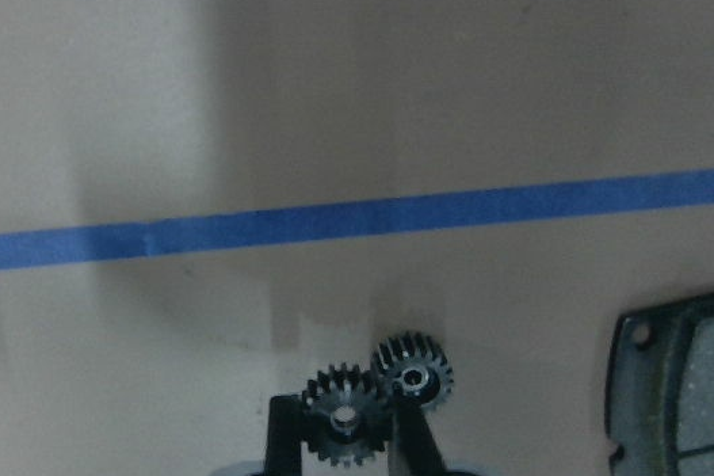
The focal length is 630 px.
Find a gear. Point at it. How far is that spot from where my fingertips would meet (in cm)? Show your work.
Where the fingertips would meet: at (343, 435), depth ≈ 16.0 cm
Gear: at (409, 364), depth ≈ 16.9 cm
Forward = object depth - fingertip depth = 16.9 - 16.0 = 0.9 cm
Right of the fingertips ≈ 1.8 cm
Down from the fingertips ≈ -1.6 cm
Total distance = sqrt(forward^2 + right^2 + down^2) = sqrt(0.9^2 + 1.8^2 + (-1.6)^2) = 2.6 cm
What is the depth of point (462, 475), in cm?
11.5
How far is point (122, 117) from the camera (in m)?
0.16
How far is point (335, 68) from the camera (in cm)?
15.5
